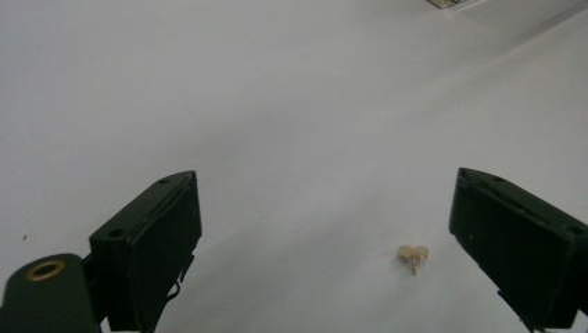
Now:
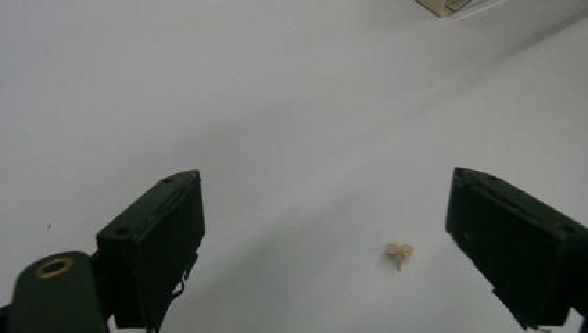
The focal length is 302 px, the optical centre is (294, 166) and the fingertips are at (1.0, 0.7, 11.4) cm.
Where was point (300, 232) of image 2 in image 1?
[304, 235]
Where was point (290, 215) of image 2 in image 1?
[292, 218]
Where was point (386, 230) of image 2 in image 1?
[398, 232]
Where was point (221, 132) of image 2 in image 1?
[218, 131]
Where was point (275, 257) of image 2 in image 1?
[277, 262]
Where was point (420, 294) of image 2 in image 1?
[439, 301]
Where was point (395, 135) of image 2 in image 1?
[401, 133]
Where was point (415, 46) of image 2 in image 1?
[417, 38]
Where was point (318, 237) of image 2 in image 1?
[324, 241]
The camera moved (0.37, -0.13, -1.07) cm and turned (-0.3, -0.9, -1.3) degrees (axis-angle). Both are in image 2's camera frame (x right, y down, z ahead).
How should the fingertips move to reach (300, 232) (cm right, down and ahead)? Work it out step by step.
Same point in image 1: (304, 235)
Lens distortion: small
Without the rotation = (304, 235) rotated by (0.3, 0.9, 1.3) degrees = (307, 234)
Shift in x = 307 − 300 = 7 px, too small to triangulate
Estimated depth ≈ 14.3 cm
Right of the camera = (x − centre x) × depth / focal length = (300 − 294) × 14.3 / 302 = 0.3 cm
Down from the camera = (y − centre y) × depth / focal length = (232 − 166) × 14.3 / 302 = 3.1 cm
Offset = (right, down, depth) − fingertips = (0.3, 3.1, 14.3) − (1.0, 0.7, 11.4) = (-0.7, 2.4, 2.9) cm
Would closing now pinch that exact spot? no
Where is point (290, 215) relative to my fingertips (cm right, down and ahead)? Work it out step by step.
Same point in image 1: (292, 218)
Lens distortion: small
Without the rotation = (292, 218) rotated by (0.3, 0.9, 1.3) degrees = (296, 216)
Shift in x = 296 − 290 = 6 px, too small to triangulate
Estimated depth ≈ 14.8 cm
Right of the camera = (x − centre x) × depth / focal length = (290 − 294) × 14.8 / 302 = -0.2 cm
Down from the camera = (y − centre y) × depth / focal length = (215 − 166) × 14.8 / 302 = 2.4 cm
Offset = (right, down, depth) − fingertips = (-0.2, 2.4, 14.8) − (1.0, 0.7, 11.4) = (-1.2, 1.7, 3.4) cm
Would closing now pinch that exact spot? no
